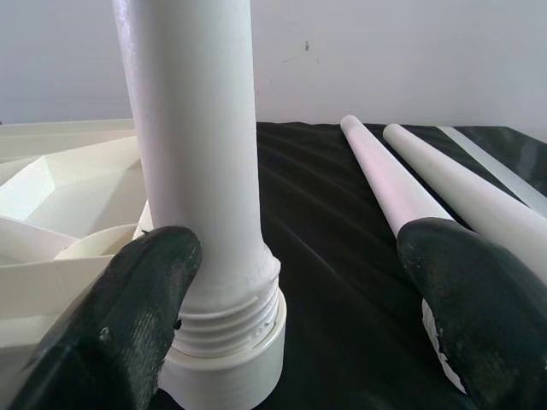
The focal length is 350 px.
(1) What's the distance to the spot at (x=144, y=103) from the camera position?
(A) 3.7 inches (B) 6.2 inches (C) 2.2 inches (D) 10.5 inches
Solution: (A) 3.7 inches
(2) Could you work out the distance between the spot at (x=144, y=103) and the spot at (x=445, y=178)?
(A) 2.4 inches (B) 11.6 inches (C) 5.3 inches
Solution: (B) 11.6 inches
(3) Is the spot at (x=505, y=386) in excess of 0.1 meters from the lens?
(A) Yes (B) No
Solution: (B) No
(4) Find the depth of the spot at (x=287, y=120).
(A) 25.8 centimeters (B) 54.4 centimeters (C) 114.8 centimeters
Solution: (B) 54.4 centimeters
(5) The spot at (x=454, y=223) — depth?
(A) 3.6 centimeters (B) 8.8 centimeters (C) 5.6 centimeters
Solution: (B) 8.8 centimeters
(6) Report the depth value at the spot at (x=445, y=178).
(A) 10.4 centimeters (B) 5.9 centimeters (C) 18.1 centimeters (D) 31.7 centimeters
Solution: (D) 31.7 centimeters
